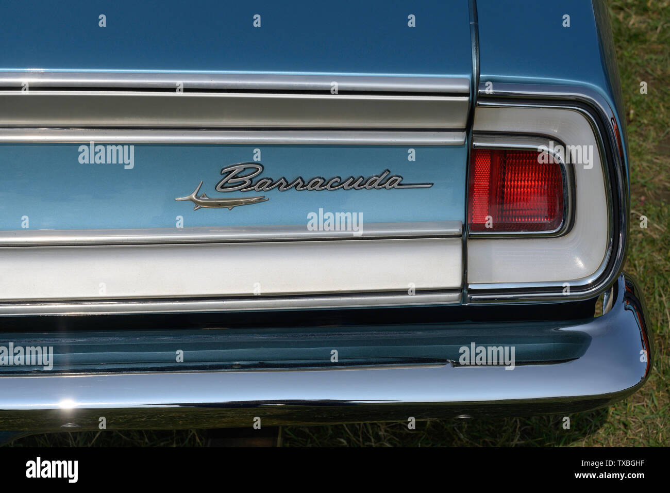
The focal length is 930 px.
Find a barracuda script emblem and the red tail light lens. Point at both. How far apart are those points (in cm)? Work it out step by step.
Barracuda script emblem: pixel (265, 184), depth: about 112.1 cm
Red tail light lens: pixel (514, 192), depth: about 115.6 cm
Difference across the image: about 30.6 cm
Depth difference = 115.6 - 112.1 = 3.5 cm
Total distance = sqrt(difference across the image^2 + depth difference^2) = sqrt(30.6^2 + 3.5^2) = 30.8 cm
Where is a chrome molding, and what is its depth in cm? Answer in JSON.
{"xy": [612, 187], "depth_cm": 114.3}
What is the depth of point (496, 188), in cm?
115.3
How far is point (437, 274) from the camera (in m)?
1.180
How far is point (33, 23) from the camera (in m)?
1.097
